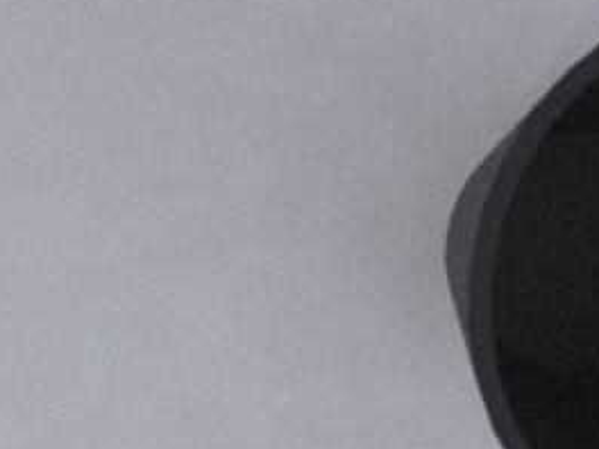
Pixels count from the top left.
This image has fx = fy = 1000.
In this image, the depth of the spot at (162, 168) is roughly twenty-one centimetres.
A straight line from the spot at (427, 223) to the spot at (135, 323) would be seven centimetres long.
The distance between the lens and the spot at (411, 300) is twenty-two centimetres.
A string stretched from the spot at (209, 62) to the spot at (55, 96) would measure three centimetres.
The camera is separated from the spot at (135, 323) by twenty-one centimetres.
